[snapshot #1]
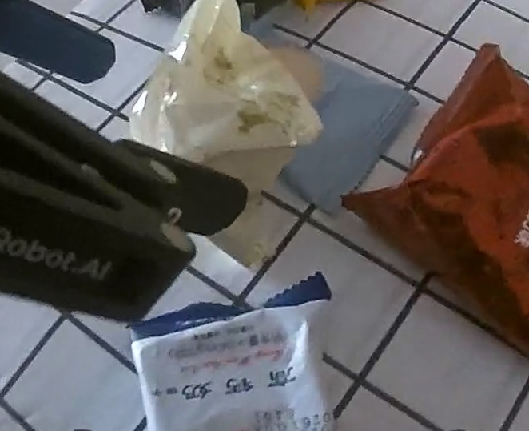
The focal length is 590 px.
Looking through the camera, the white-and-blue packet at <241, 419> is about 15.5 cm away.
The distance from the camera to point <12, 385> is 18.5 cm.
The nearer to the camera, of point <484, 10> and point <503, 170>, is point <503, 170>.
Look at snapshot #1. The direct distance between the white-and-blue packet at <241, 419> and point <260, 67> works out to 9.7 cm.
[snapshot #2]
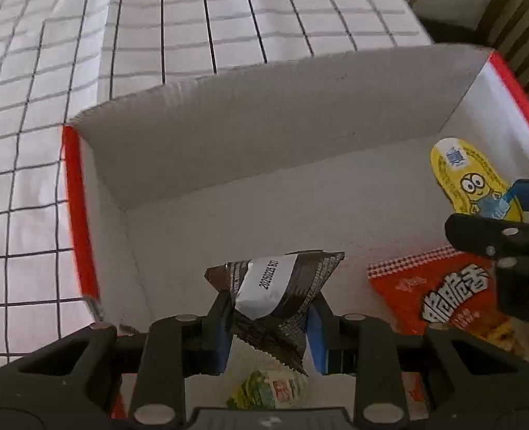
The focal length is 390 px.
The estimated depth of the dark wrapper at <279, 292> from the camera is 13.3 cm.
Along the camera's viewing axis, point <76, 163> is 17.4 cm out.
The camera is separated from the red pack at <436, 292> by 23.5 cm.
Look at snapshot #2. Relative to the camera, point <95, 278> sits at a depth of 15.5 cm.
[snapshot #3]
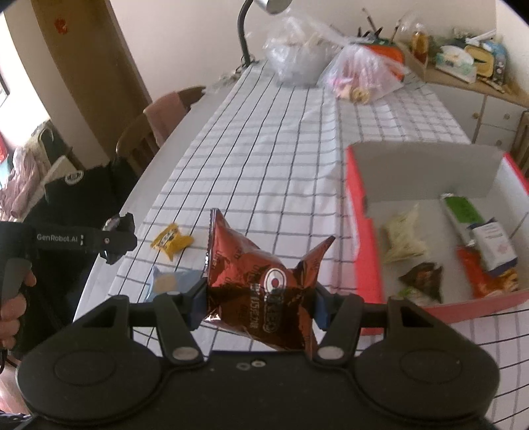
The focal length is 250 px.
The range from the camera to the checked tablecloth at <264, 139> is 51.4 cm.
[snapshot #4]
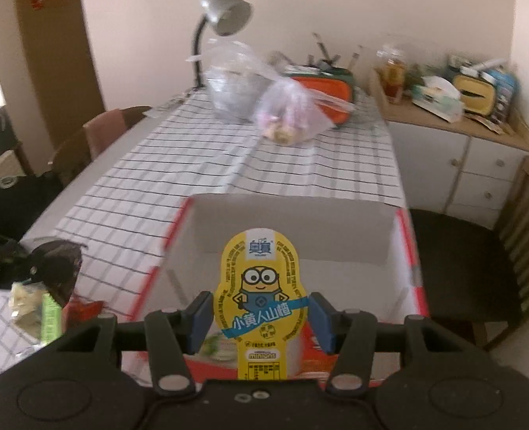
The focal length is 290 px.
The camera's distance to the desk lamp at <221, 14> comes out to 68.2 cm.
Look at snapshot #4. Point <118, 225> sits 50.4 cm from the camera.
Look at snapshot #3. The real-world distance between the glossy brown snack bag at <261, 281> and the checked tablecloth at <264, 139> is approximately 45.4 cm.
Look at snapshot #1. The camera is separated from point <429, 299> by 18.9 cm.
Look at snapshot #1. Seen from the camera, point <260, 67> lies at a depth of 16.4 cm.
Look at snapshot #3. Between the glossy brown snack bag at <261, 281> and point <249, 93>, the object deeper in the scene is point <249, 93>.
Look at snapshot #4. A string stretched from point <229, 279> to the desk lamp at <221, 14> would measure 81.8 cm.
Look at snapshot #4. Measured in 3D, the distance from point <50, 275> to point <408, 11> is 119.5 cm.
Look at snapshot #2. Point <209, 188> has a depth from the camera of 28.2 cm.
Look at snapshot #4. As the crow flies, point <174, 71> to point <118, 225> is 88.5 cm.
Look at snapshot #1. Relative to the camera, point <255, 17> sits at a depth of 23.7 cm.
